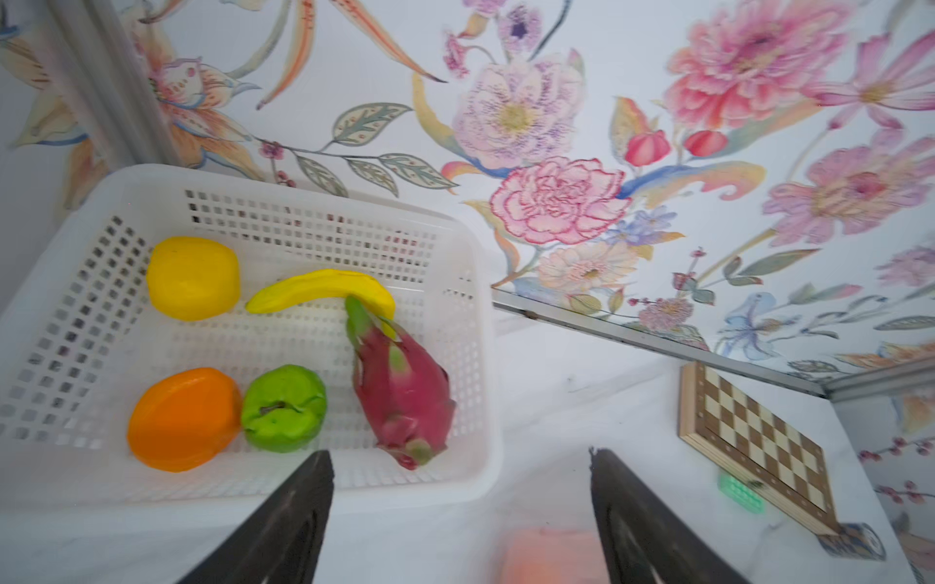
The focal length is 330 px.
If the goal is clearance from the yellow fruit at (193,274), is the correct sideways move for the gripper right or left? Right
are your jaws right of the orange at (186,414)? Yes
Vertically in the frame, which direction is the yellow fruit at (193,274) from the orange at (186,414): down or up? Up
